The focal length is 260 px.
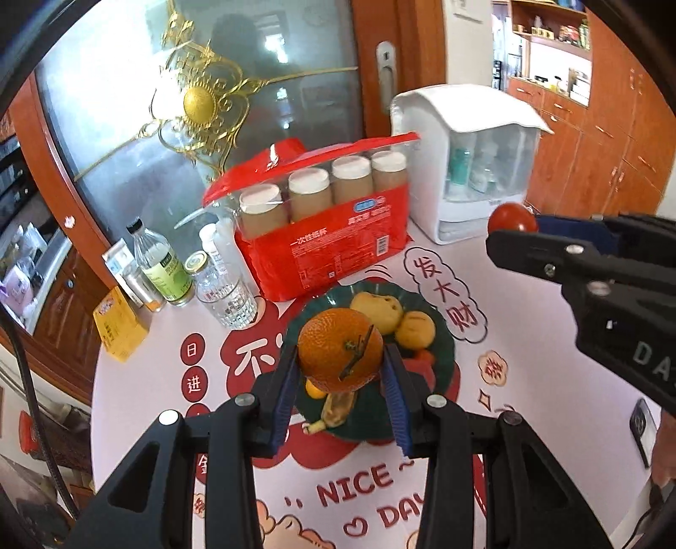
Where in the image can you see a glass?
(228, 300)

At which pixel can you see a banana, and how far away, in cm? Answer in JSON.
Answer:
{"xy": [335, 412], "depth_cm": 27.8}

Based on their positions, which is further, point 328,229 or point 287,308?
point 287,308

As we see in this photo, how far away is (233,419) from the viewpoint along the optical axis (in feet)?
0.219

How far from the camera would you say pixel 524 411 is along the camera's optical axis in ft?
0.870

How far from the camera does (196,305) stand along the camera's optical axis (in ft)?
1.499

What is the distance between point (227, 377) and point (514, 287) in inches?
20.37

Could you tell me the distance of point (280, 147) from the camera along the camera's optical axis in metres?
0.300

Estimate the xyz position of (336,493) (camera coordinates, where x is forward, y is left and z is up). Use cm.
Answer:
(24.2, -0.1, -25.1)

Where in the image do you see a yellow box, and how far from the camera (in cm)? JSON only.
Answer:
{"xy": [120, 327], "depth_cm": 38.2}

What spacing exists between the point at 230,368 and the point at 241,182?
0.895 feet

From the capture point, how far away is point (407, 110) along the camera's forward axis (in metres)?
0.361

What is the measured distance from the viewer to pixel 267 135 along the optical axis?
40.9cm

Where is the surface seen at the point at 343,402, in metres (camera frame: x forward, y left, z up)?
(0.283, -0.009, -0.136)

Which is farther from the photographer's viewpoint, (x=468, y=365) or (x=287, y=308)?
(x=287, y=308)

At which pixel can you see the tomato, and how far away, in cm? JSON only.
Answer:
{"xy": [511, 217], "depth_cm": 9.7}

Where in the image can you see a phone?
(642,430)

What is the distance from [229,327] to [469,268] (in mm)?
441

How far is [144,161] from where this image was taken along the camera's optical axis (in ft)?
1.126

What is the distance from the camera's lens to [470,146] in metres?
0.339

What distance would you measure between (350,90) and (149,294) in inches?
22.03

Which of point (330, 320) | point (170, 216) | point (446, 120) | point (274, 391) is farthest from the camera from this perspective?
point (170, 216)

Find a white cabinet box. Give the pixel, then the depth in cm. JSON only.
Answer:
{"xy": [469, 168], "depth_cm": 37.1}
